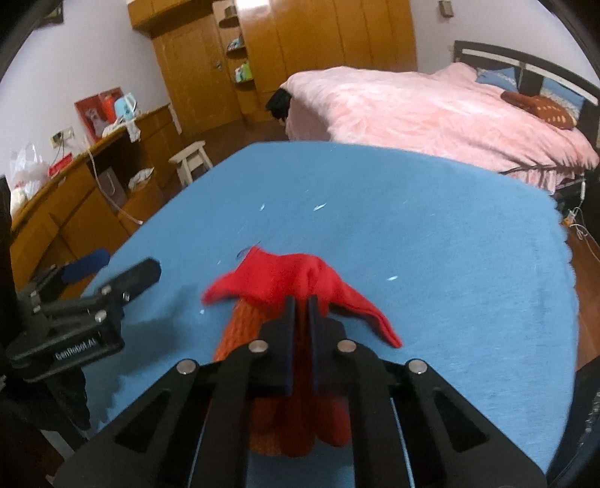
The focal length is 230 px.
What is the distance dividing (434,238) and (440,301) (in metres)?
0.068

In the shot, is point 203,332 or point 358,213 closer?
point 203,332

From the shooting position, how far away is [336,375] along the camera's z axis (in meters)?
0.067

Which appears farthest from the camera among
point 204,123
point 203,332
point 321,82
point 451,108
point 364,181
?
point 204,123

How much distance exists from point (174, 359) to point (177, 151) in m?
2.129

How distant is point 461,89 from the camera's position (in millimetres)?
868

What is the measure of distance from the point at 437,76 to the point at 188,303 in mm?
2495

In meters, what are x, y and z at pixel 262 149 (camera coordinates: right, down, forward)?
(-0.077, -0.192, 0.424)

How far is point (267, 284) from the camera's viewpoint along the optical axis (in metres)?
0.165

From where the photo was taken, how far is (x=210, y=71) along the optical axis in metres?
2.368

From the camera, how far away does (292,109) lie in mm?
1254

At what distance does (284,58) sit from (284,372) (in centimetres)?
305.0

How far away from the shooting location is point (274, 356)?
0.077 m

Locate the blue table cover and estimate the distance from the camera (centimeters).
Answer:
(431, 225), 20.4 centimeters

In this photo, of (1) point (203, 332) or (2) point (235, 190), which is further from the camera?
(2) point (235, 190)

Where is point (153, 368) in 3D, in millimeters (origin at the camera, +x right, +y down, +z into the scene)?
(-124, 103, 143)

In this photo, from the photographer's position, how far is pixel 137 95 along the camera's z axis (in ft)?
6.081

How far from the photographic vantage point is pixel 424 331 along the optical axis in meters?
0.136

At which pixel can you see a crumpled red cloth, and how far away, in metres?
(284, 276), 0.167 metres
